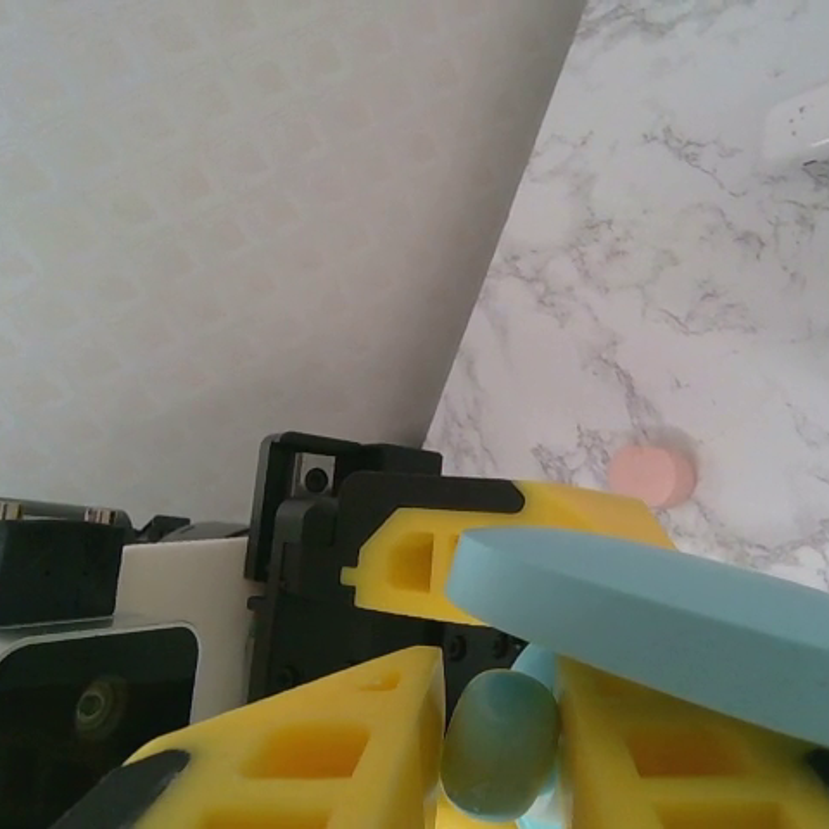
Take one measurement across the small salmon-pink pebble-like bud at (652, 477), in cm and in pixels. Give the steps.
True size: about 5.8 cm
Endpoints: (608, 477), (695, 477)
Size in the image = 695 - 608 = 87 px
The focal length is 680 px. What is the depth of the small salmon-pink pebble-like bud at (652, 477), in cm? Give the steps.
Depth = focal length * true size / size in the image = 680 * 5.8 / 87 = 45.3 cm
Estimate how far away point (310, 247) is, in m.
0.626
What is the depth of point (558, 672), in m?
0.089
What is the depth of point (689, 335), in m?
0.459
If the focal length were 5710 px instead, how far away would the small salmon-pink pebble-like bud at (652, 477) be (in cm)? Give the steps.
Depth = focal length * true size / size in the image = 5710 * 5.8 / 87 = 380.7 cm
